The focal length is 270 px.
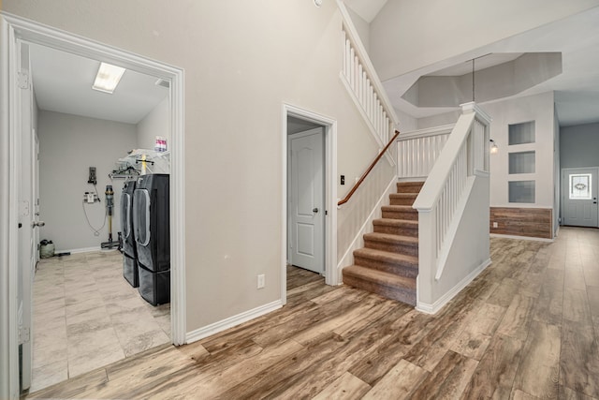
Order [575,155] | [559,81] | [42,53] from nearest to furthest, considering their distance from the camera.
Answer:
[42,53] < [559,81] < [575,155]

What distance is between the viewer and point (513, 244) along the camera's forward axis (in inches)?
237

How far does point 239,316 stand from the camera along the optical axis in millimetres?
2453

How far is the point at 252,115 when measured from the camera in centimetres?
252

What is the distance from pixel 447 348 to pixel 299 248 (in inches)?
101

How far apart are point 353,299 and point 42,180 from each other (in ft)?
21.3

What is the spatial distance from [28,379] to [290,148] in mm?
3725

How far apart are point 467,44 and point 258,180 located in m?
4.37

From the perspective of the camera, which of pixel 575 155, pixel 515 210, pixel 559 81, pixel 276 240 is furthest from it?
pixel 575 155

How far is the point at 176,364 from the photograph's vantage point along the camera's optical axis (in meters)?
1.88

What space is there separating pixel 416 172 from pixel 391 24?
3.17 meters

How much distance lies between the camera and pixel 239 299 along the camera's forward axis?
8.08 feet

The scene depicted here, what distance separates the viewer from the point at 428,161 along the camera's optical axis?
4.57 meters

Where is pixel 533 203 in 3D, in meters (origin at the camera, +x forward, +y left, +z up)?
(6.52, -5.70, -0.09)

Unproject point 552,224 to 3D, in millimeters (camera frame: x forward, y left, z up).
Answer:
(6266, -5942, -571)

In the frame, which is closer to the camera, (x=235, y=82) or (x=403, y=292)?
(x=235, y=82)

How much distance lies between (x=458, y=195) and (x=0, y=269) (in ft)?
13.0

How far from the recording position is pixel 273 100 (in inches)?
106

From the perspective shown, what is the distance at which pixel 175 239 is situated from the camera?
2084mm

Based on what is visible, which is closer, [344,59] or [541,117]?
[344,59]

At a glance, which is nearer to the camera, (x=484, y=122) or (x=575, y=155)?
(x=484, y=122)

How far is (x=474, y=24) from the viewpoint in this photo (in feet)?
14.2

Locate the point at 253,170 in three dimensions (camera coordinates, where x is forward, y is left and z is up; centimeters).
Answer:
(254, 44, 28)
